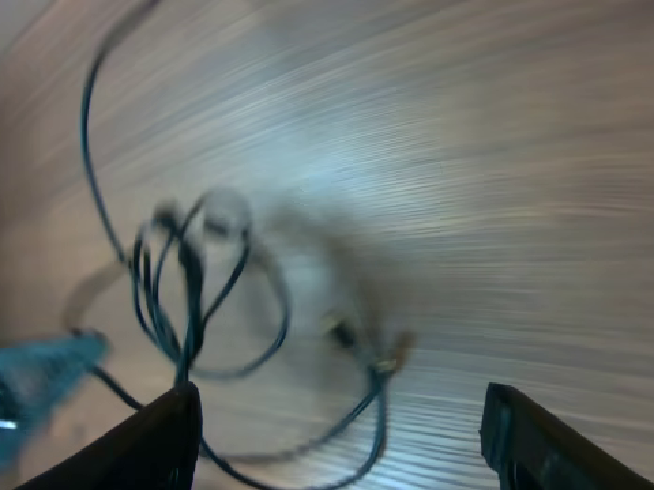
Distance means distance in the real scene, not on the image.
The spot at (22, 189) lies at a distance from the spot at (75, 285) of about 22.9 cm.
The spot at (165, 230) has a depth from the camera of 51.5 cm.
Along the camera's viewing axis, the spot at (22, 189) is 76.6 cm out.
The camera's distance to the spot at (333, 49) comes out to 35.1 cm.
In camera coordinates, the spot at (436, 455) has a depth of 32.5 cm.
